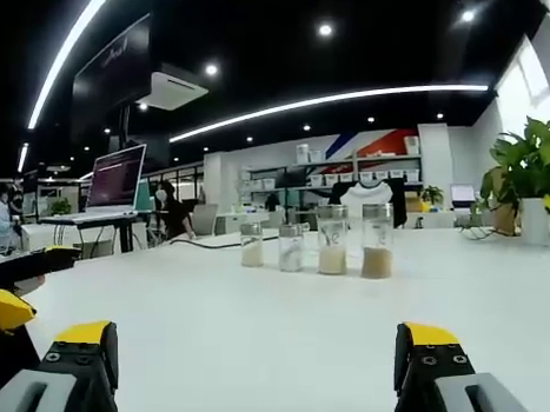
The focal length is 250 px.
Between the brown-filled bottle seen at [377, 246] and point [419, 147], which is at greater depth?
Point [419, 147]
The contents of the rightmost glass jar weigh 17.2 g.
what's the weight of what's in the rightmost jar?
The contents of the rightmost jar weigh 17.2 g.
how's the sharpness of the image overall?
Soft, a bit blurry
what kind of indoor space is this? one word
Office
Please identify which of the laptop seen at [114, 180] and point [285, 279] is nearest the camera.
Point [285, 279]
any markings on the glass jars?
Yes, there's some faint handwriting on the glass of the taller jars.
